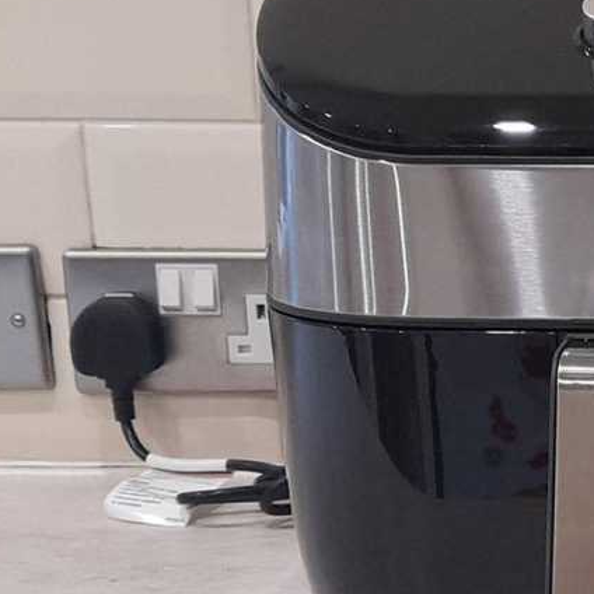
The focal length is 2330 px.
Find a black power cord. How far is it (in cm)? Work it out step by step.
Pixel: (136, 356)
Edge pixels: (83, 308), (271, 514)
Span in pixels = √((271 − 83)² + (514 − 308)²) = 279 px
Physical span ≈ 15.0 cm
Distance = focal length × physical span / span in pixels = 2330 × 15.0 / 279 = 125.3 cm
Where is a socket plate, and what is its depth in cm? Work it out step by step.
Pixel: (180, 331)
Edge pixels: (65, 257), (273, 369)
Span in pixels = √((273 − 65)² + (369 − 257)²) = 236 px
Physical span ≈ 13.0 cm
Distance = focal length × physical span / span in pixels = 2330 × 13.0 / 236 = 128.3 cm
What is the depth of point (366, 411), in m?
0.957
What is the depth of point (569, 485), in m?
0.899
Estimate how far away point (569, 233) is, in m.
0.929
